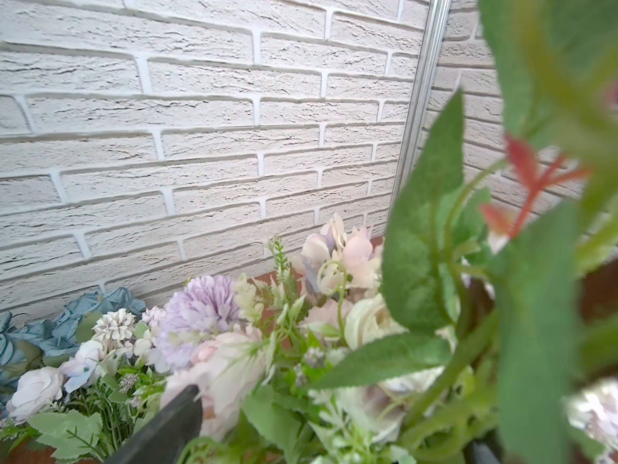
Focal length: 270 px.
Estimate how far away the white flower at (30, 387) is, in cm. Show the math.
True size ≈ 3.8 cm
Edges: (22, 375), (43, 407)
Apparent size = √((43 − 22)² + (407 − 375)²) = 38 px
Distance = focal length × true size / apparent size = 270 × 3.8 / 38 = 27.0 cm
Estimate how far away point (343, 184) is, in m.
0.701
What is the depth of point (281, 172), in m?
0.586
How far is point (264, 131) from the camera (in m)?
0.526
